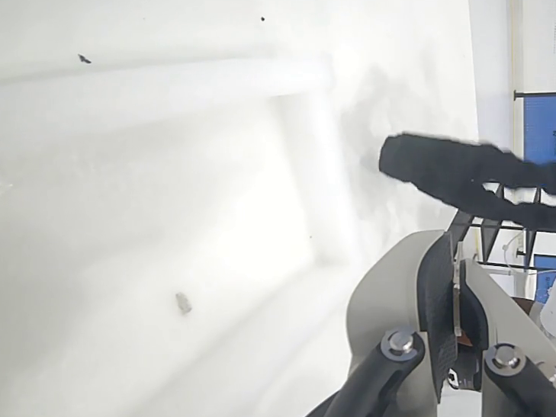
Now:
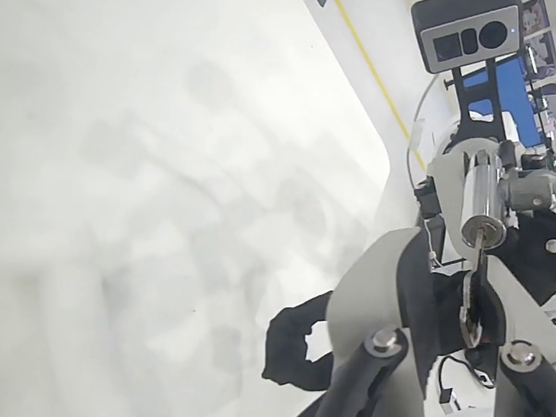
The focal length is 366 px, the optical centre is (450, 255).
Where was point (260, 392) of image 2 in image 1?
hidden
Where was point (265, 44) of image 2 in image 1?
[438, 49]
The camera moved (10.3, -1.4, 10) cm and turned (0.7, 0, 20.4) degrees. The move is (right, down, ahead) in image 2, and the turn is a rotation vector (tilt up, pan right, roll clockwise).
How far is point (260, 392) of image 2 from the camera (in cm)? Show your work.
Match in image 1: hidden, so can't triangulate
Depth: about 30.7 cm
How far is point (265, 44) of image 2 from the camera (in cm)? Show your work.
Match in image 1: (438, 49)
Lens distortion: too large to triangulate
Depth: about 43.2 cm
